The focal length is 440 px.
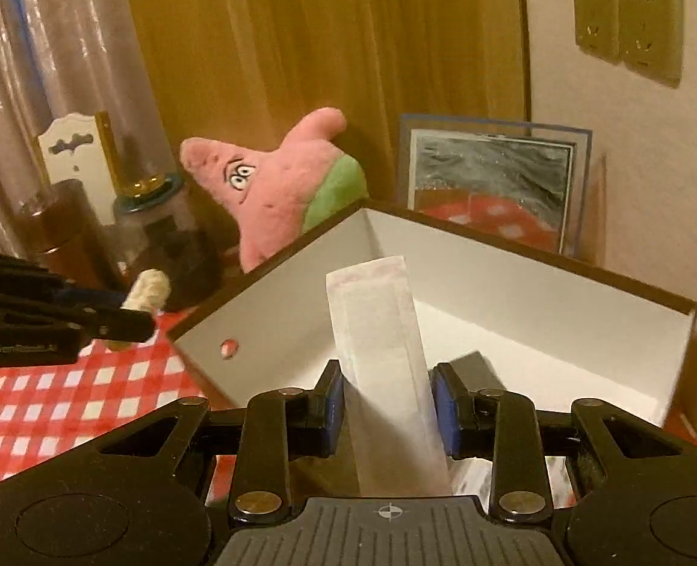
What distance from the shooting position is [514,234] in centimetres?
45.3

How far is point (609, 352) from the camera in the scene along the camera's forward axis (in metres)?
0.332

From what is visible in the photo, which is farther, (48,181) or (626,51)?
(48,181)

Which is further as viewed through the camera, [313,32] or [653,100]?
[313,32]

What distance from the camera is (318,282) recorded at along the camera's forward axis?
17.90 inches

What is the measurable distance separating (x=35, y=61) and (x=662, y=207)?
173.3cm

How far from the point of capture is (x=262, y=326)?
0.419 m

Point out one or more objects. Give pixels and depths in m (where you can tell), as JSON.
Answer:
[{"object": "scrunchie", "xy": [148, 290]}, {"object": "plush", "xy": [277, 186], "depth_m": 0.495}, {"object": "box", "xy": [542, 289], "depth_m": 0.352}, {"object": "flat white tissue pack", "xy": [385, 361], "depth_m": 0.127}]

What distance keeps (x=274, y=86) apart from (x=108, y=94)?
3.424 ft

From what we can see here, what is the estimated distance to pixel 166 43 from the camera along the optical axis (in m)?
0.482

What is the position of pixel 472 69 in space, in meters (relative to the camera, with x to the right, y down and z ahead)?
(0.158, -0.279, 0.526)

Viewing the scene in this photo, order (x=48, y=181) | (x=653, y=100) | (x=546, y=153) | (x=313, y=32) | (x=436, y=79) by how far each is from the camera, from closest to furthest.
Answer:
(x=653, y=100), (x=546, y=153), (x=313, y=32), (x=436, y=79), (x=48, y=181)

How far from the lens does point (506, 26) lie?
1.602 ft

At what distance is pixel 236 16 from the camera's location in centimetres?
47.2

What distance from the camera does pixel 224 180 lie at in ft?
1.766

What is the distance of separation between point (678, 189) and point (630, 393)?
0.592 feet

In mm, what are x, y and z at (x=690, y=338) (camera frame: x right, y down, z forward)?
(218, 39, 229)

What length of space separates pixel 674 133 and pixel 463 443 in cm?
33.0
